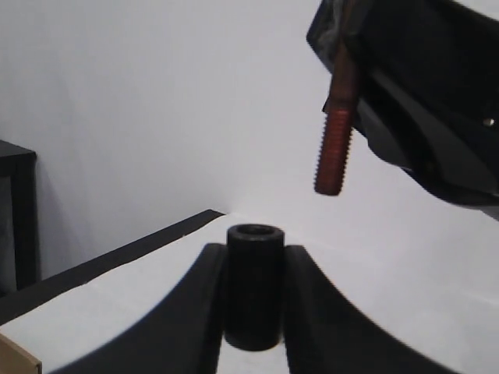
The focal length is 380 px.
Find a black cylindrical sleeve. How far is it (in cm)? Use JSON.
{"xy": [253, 304], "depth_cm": 10.9}
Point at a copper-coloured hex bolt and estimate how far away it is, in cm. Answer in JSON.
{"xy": [330, 152], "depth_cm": 11.7}
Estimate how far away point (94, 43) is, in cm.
104.5
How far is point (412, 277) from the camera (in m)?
0.709
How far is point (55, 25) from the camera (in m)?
1.115
